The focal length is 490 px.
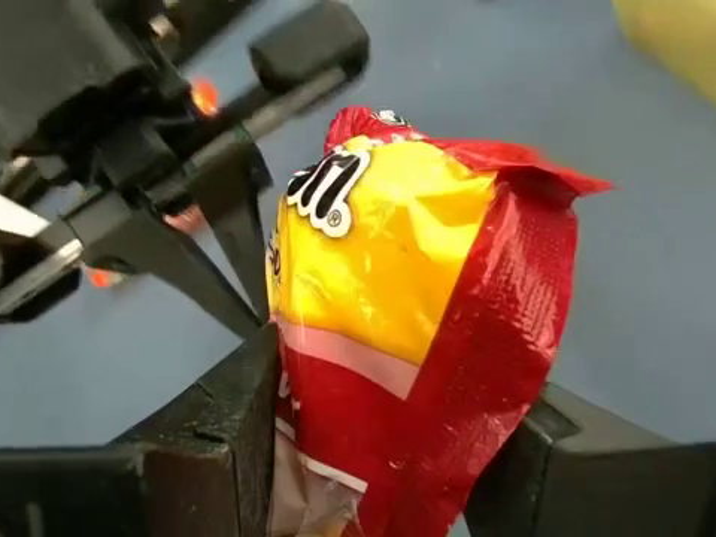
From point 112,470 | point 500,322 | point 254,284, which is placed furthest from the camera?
point 254,284

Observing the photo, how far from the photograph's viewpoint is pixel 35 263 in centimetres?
18.0

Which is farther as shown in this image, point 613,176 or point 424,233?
point 613,176

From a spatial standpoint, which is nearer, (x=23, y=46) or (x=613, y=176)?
(x=23, y=46)

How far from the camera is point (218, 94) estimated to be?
16.03 inches

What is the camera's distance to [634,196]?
0.616ft

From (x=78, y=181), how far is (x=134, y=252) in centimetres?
3.2

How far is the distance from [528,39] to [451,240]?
0.765ft

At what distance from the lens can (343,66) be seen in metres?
0.176

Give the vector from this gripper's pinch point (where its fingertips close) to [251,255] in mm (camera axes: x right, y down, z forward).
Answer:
(-43, -23, 71)

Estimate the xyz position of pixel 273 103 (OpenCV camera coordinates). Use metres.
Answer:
(-0.032, -0.061, 0.178)

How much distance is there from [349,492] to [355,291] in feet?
0.104

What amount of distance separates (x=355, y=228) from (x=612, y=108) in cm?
18.7

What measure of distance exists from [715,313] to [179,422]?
0.543 ft

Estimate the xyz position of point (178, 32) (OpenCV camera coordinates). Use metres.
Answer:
(-0.173, -0.228, 0.453)

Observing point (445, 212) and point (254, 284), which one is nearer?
point (445, 212)

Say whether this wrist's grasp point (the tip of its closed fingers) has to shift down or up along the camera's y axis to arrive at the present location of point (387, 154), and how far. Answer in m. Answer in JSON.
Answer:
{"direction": "up", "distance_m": 0.035}

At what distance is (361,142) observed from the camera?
0.265 feet

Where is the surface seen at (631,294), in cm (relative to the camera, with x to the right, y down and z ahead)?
(9.3, 0.9, 17.3)

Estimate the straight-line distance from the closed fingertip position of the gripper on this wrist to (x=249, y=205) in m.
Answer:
0.093

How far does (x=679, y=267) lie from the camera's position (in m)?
0.169

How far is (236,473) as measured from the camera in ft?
0.201

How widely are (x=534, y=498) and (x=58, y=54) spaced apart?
14.1 centimetres

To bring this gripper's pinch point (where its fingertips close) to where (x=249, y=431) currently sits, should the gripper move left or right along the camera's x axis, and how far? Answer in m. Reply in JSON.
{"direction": "left", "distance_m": 0.018}

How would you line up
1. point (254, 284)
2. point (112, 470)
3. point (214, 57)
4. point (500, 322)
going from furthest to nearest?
point (214, 57) > point (254, 284) > point (500, 322) > point (112, 470)

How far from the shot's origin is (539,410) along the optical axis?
0.226 feet

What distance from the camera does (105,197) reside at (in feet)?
0.540
